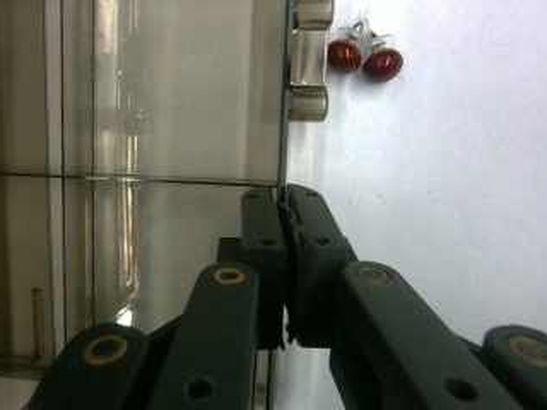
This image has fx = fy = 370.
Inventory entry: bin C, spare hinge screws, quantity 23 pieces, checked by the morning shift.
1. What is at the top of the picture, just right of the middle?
A pair of red earrings
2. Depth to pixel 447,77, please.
approximately 12.2 cm
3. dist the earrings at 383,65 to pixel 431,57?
approximately 1.8 cm
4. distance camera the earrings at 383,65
approximately 11.5 cm
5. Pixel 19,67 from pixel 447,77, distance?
approximately 13.8 cm
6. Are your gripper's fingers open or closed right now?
My gripper is closed.
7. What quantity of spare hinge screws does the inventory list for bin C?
The inventory lists 23 pieces.
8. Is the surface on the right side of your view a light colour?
Yes, it's light.
